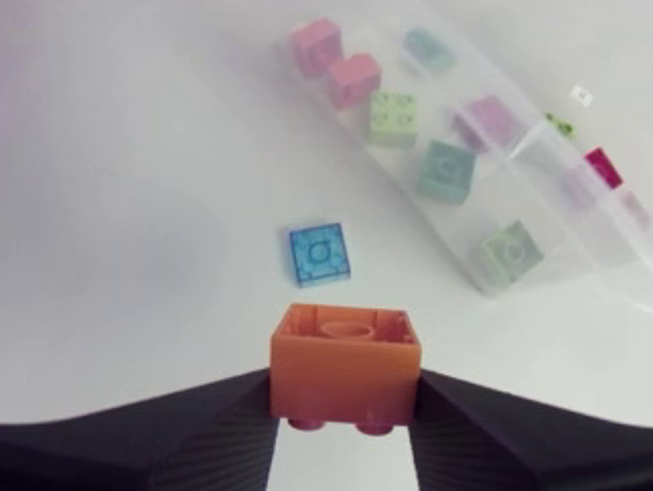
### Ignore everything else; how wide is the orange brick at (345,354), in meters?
0.029 m

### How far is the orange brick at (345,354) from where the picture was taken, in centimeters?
8.8 cm

